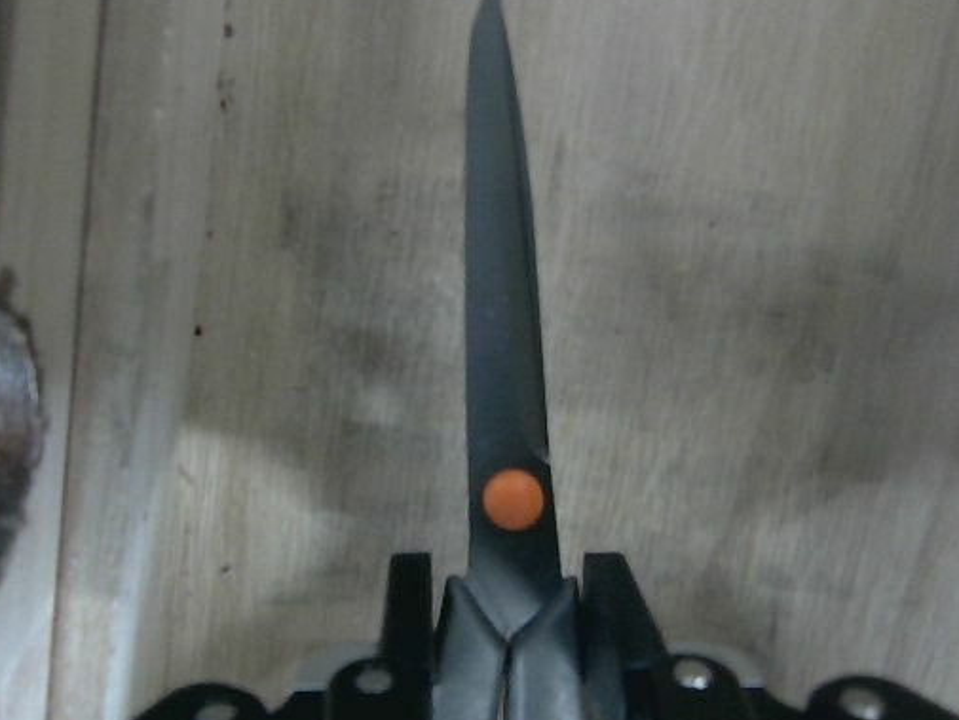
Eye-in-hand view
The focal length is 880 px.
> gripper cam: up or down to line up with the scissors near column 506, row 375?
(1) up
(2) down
1
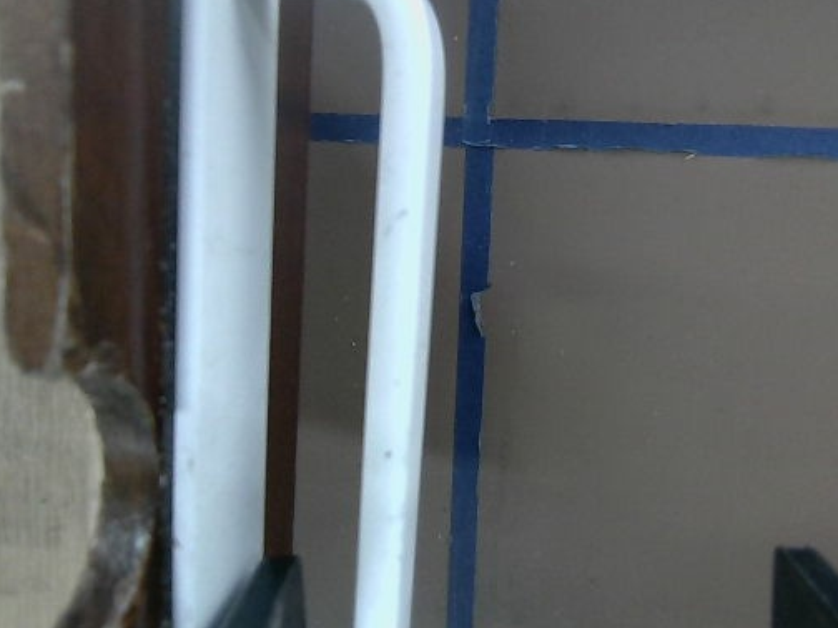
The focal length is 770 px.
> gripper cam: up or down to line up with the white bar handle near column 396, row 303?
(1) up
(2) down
1
